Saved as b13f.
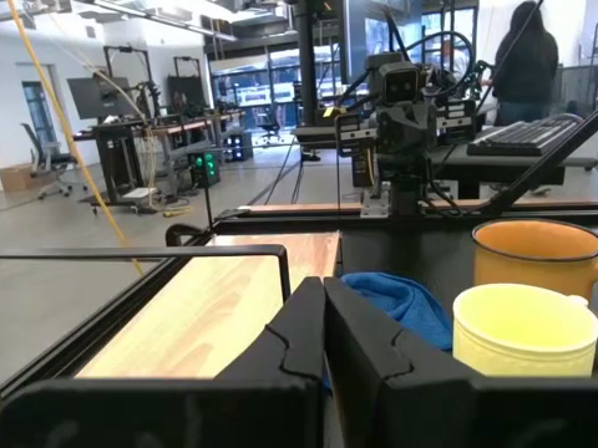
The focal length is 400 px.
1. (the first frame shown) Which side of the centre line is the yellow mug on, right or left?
Right.
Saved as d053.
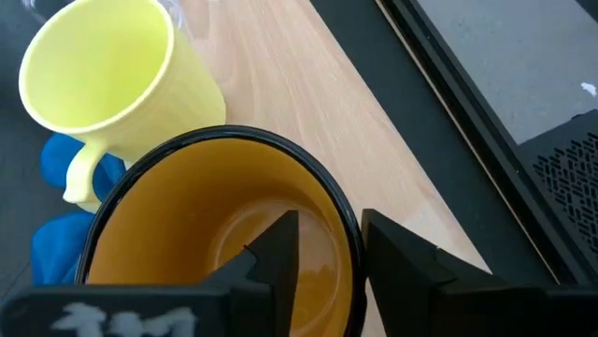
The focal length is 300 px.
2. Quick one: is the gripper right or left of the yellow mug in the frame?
Right.
